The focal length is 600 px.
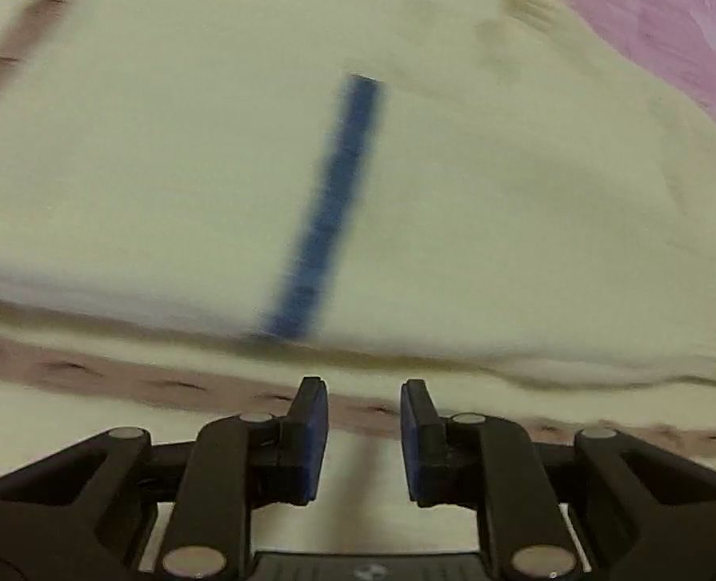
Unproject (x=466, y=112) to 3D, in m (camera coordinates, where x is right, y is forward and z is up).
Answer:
(0.051, 0.269, 0.084)

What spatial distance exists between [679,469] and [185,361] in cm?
15.2

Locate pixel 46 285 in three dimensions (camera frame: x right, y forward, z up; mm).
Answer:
(-100, 173, 0)

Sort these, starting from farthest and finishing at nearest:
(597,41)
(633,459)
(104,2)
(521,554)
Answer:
(597,41) → (104,2) → (633,459) → (521,554)

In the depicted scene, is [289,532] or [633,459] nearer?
[633,459]

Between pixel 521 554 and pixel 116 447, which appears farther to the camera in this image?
pixel 116 447

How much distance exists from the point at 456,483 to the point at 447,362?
12.3 cm

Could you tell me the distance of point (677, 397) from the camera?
0.837 ft

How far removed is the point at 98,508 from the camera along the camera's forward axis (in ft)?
0.23

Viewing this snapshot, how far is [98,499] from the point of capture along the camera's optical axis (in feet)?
0.24

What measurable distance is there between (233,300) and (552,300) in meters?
0.13

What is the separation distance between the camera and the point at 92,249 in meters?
0.18

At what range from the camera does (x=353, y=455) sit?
0.646 feet

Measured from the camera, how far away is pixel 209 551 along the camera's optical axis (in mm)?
65

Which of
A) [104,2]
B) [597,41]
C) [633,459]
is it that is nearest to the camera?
[633,459]

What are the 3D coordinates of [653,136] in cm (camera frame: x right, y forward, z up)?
(18.2, 32.6, 9.3)

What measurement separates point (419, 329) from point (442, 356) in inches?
0.54

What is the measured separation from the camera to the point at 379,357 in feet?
0.70

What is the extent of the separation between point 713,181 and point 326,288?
0.929 ft

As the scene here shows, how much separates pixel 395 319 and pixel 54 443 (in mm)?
124

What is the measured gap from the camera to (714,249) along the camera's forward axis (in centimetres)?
30.6

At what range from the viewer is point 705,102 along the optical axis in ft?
1.19

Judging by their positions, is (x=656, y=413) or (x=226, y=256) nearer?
(x=226, y=256)
